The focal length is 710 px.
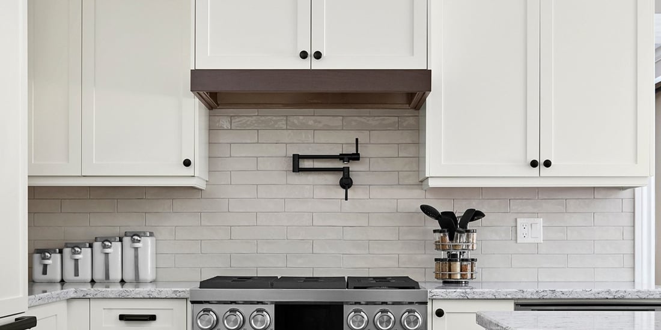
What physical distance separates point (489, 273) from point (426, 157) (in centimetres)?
74

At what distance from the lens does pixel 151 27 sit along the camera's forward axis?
10.6 ft

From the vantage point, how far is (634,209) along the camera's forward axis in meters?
3.55

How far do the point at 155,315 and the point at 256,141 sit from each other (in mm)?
1018

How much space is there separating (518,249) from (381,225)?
26.9 inches

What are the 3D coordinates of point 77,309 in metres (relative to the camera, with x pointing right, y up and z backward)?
(-1.06, -0.61, -3.00)

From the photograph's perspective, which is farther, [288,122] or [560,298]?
[288,122]

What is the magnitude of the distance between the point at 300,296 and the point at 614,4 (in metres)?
1.90

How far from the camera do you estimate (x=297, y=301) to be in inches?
115

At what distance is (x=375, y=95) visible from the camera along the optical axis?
3473 millimetres

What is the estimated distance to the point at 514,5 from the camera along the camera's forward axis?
3217 millimetres

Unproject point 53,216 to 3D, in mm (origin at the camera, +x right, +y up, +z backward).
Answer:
(-1381, -259, -3557)

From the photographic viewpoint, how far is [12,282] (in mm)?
2236

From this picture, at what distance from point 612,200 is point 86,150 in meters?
2.54

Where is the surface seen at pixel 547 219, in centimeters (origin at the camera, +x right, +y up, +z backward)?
(108, -27, -355)

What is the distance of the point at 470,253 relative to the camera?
3521 mm

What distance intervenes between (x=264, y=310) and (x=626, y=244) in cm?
186

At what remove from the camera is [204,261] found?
3.54 meters

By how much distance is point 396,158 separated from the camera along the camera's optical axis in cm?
356
